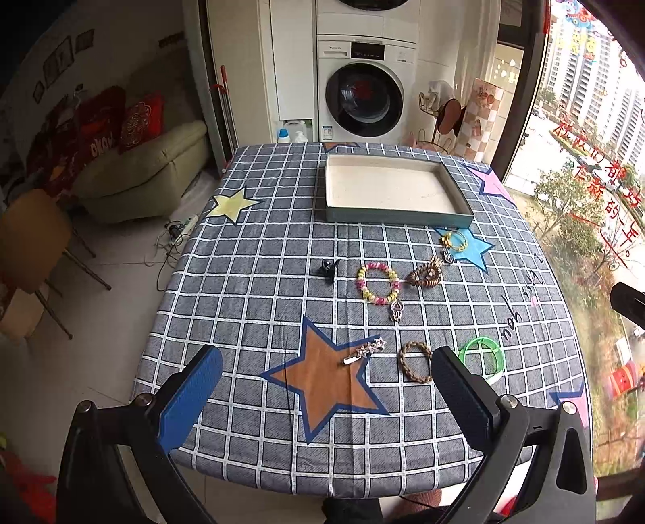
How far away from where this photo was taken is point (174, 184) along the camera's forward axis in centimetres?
103.2

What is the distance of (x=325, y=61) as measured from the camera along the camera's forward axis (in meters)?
1.051

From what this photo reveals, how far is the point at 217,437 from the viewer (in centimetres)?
23.7

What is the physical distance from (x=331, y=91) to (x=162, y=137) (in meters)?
1.002

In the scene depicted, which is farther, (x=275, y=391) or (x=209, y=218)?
(x=209, y=218)

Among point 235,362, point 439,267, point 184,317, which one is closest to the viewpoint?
point 235,362

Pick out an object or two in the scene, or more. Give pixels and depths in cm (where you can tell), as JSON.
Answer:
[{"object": "yellow cord bracelet", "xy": [454, 239]}, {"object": "star hairpin", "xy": [365, 351], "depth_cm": 29.8}, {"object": "green bangle", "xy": [482, 359]}, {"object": "chair", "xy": [32, 242]}, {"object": "braided brown ring", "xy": [415, 361]}, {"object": "sofa", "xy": [133, 177], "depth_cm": 90.8}]

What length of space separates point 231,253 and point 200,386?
0.345 m

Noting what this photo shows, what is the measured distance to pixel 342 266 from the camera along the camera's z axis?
0.383 meters

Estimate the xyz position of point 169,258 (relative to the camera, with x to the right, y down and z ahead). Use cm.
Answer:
(-82.8, -9.3, 114.3)

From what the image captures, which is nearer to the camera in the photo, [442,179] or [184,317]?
[184,317]

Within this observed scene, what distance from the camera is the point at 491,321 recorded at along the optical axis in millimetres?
320

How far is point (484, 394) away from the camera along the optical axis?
6.8 cm

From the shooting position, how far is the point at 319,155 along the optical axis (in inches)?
23.09

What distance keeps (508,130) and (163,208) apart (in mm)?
1937

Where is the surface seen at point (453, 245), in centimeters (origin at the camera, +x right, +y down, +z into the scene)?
(23.4, -5.4, 40.8)

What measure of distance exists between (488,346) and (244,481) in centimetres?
37.3

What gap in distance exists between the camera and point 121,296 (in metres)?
1.010
